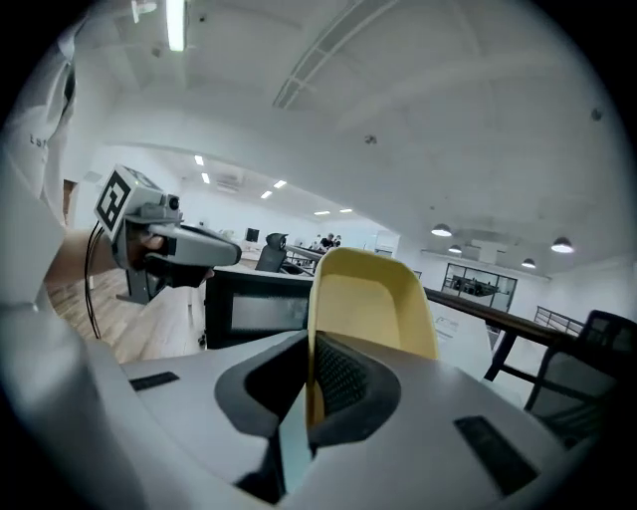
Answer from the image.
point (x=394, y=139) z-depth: 7.3 feet.
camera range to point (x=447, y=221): 13.3 feet.
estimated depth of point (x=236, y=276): 1.1 feet.
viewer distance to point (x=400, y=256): 17.7 feet.
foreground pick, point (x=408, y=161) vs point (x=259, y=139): Point (x=259, y=139).
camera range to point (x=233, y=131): 5.9 feet.
